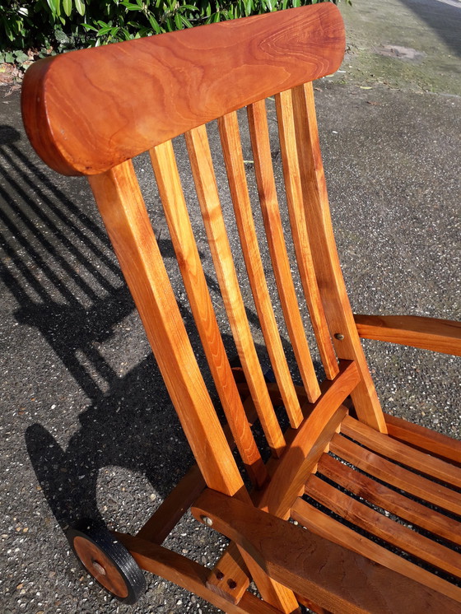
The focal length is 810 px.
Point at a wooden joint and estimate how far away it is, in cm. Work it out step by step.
Pixel: (230, 575)
Endpoints: (227, 599), (232, 542)
Apparent size = sqrt((232 - 227)^2 + (599 - 542)^2) = 57 px
True size: about 8.1 cm
Distance = focal length * true size / apparent size = 810 * 8.1 / 57 = 115.1 cm
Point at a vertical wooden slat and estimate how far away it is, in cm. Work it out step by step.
Pixel: (174, 345)
Endpoints: (108, 170), (282, 611)
Apparent size = sqrt((282 - 108)^2 + (611 - 170)^2) = 474 px
True size: about 58.4 cm
Distance = focal length * true size / apparent size = 810 * 58.4 / 474 = 99.8 cm
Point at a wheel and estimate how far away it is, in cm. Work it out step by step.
Pixel: (107, 560)
Endpoints: (75, 524), (139, 597)
Apparent size = sqrt((139 - 75)^2 + (597 - 524)^2) = 97 px
True size: about 14.8 cm
Distance = focal length * true size / apparent size = 810 * 14.8 / 97 = 123.6 cm
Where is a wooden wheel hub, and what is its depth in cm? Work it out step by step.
Pixel: (100, 566)
Endpoints: (75, 537), (127, 596)
Apparent size = sqrt((127 - 75)^2 + (596 - 537)^2) = 79 px
True size: about 12.3 cm
Distance = focal length * true size / apparent size = 810 * 12.3 / 79 = 126.1 cm
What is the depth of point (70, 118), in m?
0.840
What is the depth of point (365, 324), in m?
1.333
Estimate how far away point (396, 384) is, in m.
1.795
